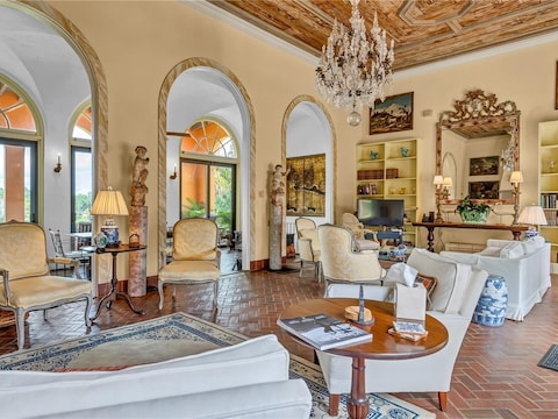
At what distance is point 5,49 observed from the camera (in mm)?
5799

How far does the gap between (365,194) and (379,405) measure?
22.7 ft

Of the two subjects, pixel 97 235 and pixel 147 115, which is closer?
pixel 97 235

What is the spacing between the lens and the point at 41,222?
22.1 feet

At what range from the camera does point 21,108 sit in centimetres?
656

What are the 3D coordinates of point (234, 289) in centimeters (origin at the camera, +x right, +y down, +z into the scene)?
(-64, 114, 516)

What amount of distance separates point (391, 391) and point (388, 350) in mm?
681

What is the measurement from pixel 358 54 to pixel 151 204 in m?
3.51

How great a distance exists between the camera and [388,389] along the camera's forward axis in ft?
7.01

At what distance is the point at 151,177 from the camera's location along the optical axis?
17.0 ft

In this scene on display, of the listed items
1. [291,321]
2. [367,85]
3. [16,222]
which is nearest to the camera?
[291,321]

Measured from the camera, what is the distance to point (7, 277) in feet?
10.1

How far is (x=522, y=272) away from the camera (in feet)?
12.8

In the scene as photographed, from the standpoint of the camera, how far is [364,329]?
74.8 inches

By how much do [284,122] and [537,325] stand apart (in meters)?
5.22

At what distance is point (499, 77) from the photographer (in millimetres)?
7282

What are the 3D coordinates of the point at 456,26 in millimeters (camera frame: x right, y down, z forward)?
(3173, -3279, 6473)

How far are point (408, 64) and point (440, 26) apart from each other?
1665 millimetres

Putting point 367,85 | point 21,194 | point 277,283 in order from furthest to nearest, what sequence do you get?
point 21,194, point 277,283, point 367,85

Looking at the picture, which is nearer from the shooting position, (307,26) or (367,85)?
(367,85)

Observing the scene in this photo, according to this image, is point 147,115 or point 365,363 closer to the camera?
point 365,363

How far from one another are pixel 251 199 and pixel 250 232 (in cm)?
60

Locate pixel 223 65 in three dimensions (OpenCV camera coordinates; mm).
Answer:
(-933, -2428, 6087)
